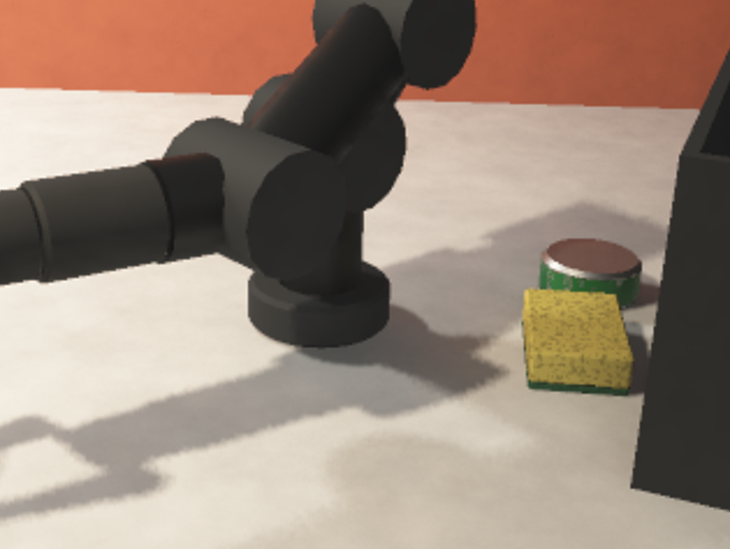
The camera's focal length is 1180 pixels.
(1) Which is farther away in this picture, the spot at (633, 35) or the sponge located at (575, 343)? Answer in JSON.
Solution: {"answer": "spot at (633, 35)"}
(2) For this image, is the spot at (536, 297) less than 40 centimeters away from the camera? Answer in JSON.
Solution: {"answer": false}
(3) From the camera, how far is the spot at (38, 262)? I need it in centimeters. Answer in JSON.
Solution: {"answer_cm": 67.7}
(4) Along the viewing direction, how far away is the spot at (659, 332)? I need it in centimeters. Answer in JSON.
Solution: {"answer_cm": 69.8}
(5) If I'm looking through this camera, how far away is the spot at (696, 75)? I need it in centimeters. Answer in JSON.
Solution: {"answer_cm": 155.9}
